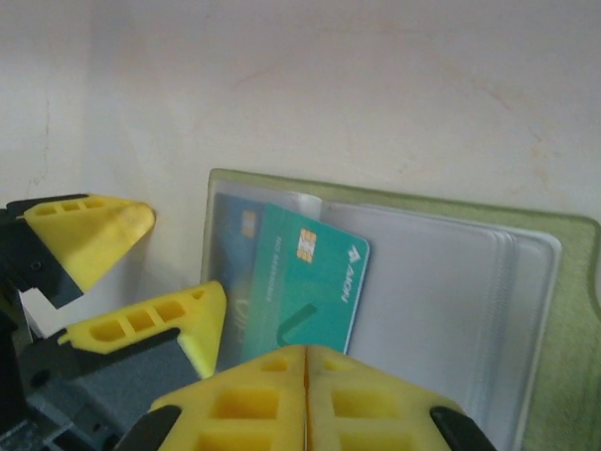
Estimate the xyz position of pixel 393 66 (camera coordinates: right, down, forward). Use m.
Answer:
(0.032, -0.054, 0.132)

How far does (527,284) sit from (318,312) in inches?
2.86

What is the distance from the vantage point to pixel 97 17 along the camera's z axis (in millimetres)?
276

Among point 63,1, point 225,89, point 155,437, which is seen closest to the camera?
point 155,437

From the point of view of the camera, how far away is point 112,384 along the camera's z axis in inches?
5.05

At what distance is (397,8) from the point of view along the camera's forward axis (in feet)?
0.427

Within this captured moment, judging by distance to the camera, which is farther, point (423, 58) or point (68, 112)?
point (68, 112)

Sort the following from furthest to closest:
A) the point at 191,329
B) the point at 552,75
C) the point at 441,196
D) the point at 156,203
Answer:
the point at 156,203
the point at 191,329
the point at 441,196
the point at 552,75

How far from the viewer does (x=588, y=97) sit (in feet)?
0.321

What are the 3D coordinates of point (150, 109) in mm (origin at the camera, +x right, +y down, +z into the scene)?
(-90, -70, 234)

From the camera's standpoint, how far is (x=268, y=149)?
171 mm

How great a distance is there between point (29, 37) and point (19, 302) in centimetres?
31.8

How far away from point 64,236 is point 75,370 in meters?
0.107

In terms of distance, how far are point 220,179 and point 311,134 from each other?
0.194ft

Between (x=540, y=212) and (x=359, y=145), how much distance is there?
63 millimetres

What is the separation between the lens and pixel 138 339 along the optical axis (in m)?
0.136

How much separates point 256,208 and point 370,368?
106 mm

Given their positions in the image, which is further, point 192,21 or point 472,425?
point 192,21

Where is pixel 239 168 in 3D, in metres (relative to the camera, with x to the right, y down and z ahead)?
(-0.029, -0.027, 0.184)

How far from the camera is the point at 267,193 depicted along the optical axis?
0.169 meters

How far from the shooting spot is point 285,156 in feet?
0.541

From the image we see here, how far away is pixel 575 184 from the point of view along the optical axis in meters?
0.100

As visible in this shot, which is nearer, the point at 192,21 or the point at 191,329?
the point at 191,329
